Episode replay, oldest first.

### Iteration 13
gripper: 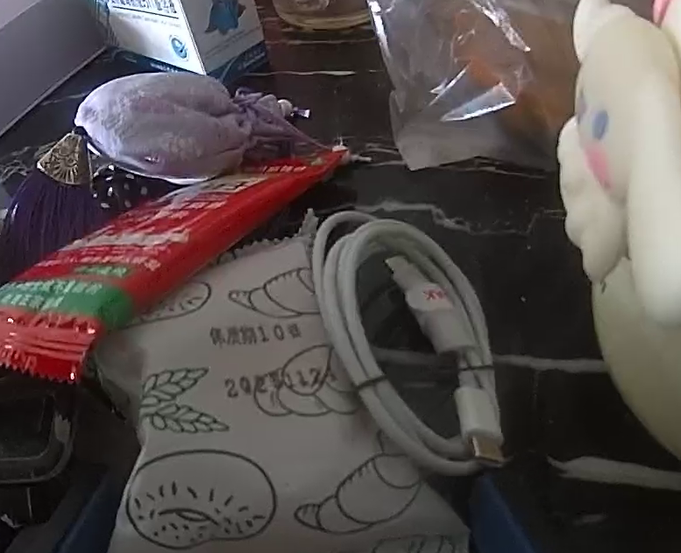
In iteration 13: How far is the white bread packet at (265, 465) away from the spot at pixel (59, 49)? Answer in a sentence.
The estimated distance from the spot at pixel (59, 49) to the white bread packet at (265, 465) is 31 centimetres.
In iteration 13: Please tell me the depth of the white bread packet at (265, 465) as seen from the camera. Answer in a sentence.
Measured from the camera, the white bread packet at (265, 465) is 9 centimetres away.

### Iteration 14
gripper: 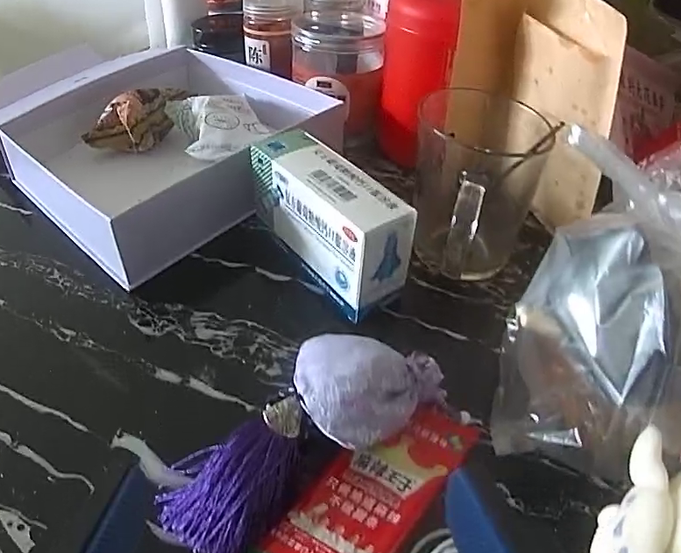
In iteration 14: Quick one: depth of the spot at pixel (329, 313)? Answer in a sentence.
The picture puts the spot at pixel (329, 313) at a depth of 34 centimetres.
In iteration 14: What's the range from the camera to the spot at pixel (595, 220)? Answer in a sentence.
The spot at pixel (595, 220) appears at a camera distance of 22 centimetres.
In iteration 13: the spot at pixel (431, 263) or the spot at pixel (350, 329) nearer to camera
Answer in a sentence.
Of the spot at pixel (350, 329) and the spot at pixel (431, 263), the one nearer the lens is the spot at pixel (350, 329).
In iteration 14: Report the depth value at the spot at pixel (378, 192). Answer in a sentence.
From the lens, the spot at pixel (378, 192) is about 32 centimetres away.
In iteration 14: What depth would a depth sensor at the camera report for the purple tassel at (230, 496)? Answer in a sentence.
The purple tassel at (230, 496) has a depth from the camera of 22 centimetres.
